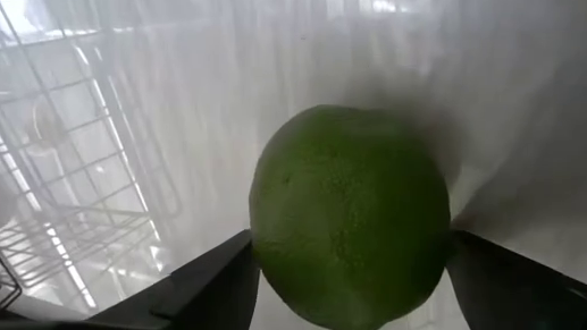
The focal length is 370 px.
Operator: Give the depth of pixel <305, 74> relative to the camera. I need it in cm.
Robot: 10.1 centimeters, roughly.
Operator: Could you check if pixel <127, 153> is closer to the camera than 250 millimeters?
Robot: Yes.
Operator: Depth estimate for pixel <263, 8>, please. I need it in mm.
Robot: Its depth is about 98 millimeters.
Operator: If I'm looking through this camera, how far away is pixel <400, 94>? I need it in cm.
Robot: Looks like 9.3 centimeters.
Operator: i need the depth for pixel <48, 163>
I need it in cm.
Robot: That's 17.1 centimeters.
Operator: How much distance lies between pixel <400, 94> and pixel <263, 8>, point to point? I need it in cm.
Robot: Around 4.2 centimeters.
